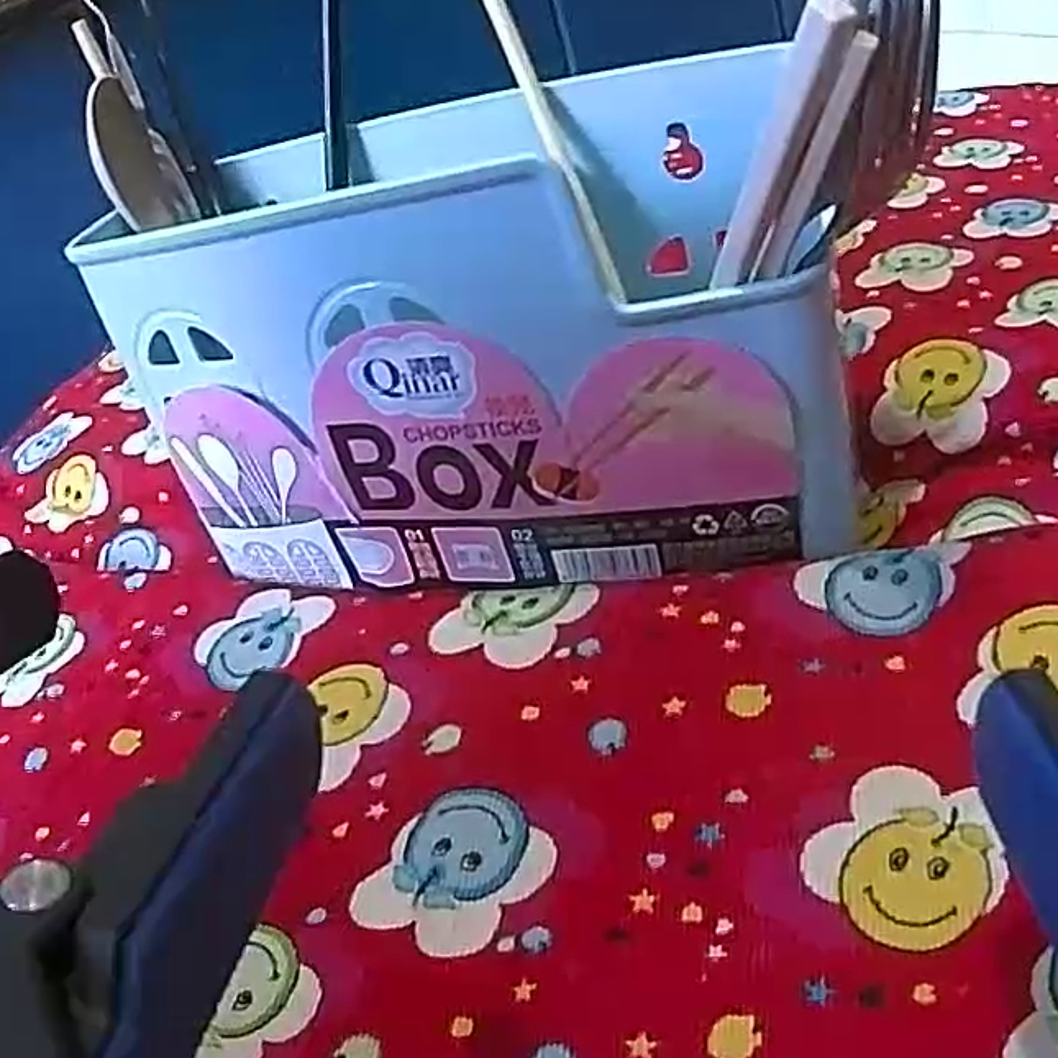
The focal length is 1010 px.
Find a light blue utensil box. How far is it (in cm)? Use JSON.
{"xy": [415, 332], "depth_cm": 21.4}
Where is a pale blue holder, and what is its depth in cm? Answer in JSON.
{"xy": [453, 228], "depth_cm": 20.0}
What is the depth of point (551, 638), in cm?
22.9
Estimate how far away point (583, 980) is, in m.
0.15
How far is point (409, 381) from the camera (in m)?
0.22
